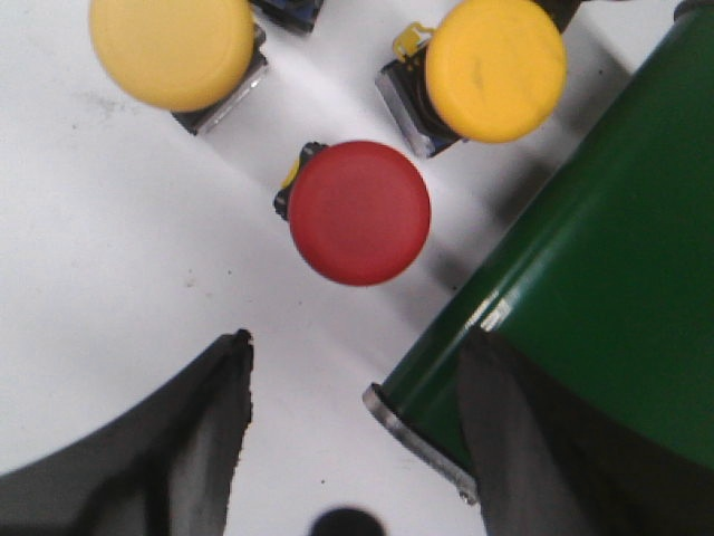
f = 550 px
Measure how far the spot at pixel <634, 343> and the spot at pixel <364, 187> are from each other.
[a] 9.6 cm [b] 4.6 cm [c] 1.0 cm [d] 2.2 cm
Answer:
[a] 9.6 cm
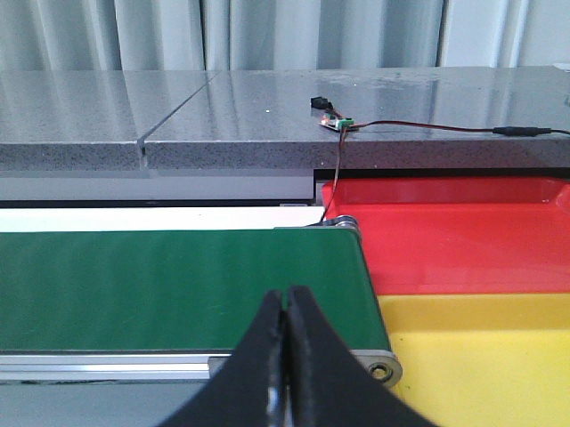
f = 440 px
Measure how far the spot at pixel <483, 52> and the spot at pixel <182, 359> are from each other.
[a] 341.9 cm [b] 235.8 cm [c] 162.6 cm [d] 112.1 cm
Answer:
[d] 112.1 cm
